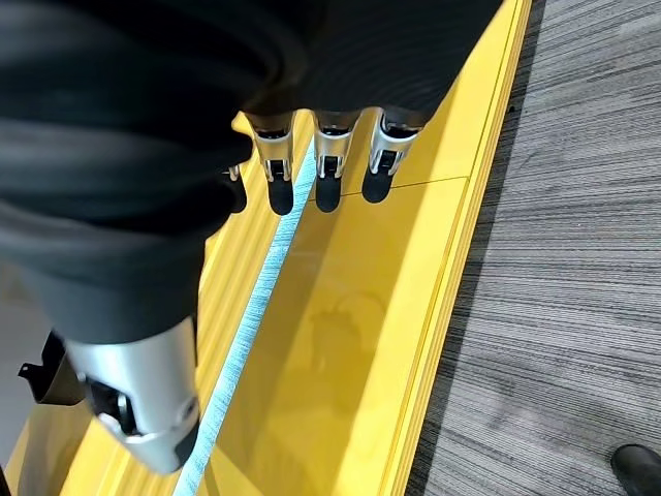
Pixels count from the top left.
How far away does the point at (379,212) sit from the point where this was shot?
22.7 inches
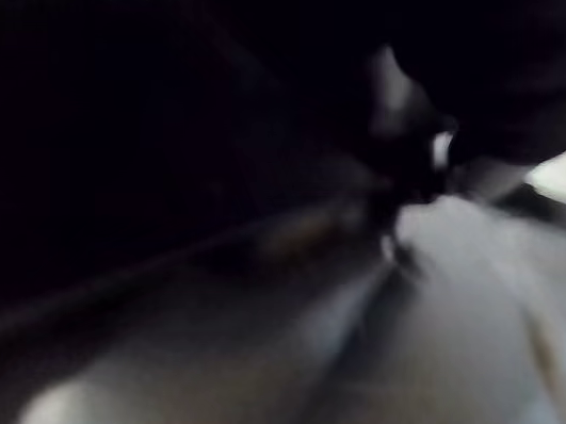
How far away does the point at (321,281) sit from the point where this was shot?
3.6 inches
